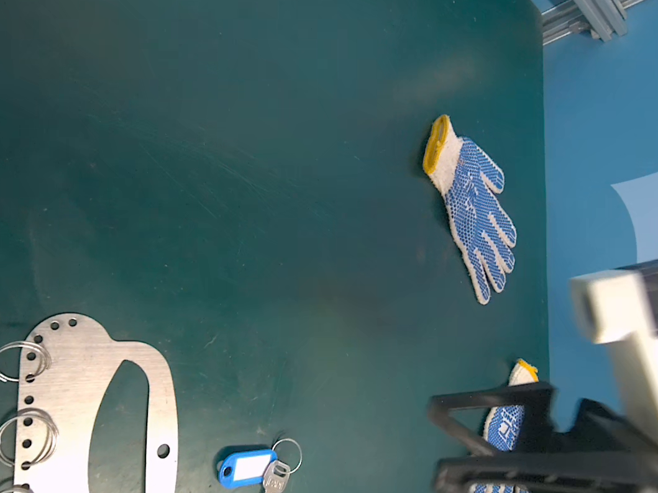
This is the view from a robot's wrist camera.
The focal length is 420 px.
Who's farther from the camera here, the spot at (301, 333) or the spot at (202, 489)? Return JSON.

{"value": "spot at (301, 333)"}

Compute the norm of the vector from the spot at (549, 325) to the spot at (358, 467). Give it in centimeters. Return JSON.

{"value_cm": 46}

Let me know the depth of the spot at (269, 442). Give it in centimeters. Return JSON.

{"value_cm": 29}

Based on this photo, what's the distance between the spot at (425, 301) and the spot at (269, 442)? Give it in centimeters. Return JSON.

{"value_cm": 22}

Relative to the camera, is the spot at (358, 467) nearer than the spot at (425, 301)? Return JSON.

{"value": true}

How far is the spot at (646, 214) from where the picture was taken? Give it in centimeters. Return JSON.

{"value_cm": 63}

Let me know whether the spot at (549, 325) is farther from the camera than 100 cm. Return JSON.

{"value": false}

